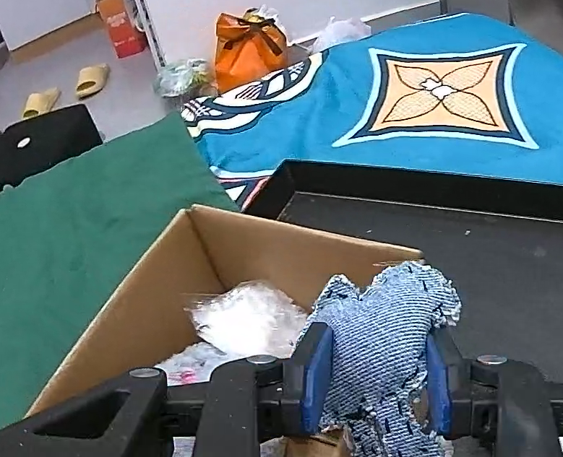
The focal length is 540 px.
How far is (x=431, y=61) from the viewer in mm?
555

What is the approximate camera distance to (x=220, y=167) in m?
0.518

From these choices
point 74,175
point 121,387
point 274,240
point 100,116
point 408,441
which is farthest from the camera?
point 100,116

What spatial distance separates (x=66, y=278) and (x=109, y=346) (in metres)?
0.219

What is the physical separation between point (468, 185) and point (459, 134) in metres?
0.108

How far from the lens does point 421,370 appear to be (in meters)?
0.120

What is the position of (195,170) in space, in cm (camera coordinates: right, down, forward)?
(-8.5, -5.6, 52.4)

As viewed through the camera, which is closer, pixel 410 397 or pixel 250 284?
pixel 410 397

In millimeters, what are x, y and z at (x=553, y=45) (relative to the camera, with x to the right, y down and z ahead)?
(340, -235, 595)

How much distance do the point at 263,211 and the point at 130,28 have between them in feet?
5.798

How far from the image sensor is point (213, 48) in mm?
1468

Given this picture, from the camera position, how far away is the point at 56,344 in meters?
0.410

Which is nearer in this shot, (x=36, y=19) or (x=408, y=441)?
(x=408, y=441)

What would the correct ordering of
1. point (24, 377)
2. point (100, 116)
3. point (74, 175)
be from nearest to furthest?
1. point (24, 377)
2. point (74, 175)
3. point (100, 116)

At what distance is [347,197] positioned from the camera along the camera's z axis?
1.423 feet

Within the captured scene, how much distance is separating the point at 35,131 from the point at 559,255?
122.3cm

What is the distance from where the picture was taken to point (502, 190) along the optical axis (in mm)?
356

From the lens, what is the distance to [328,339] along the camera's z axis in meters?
0.122

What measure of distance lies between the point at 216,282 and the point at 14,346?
8.53 inches

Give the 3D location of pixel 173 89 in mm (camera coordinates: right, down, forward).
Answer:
(-293, -358, 1371)

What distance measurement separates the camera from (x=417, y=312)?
124 mm

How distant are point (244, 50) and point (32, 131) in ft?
1.893

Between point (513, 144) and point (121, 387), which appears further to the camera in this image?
point (513, 144)
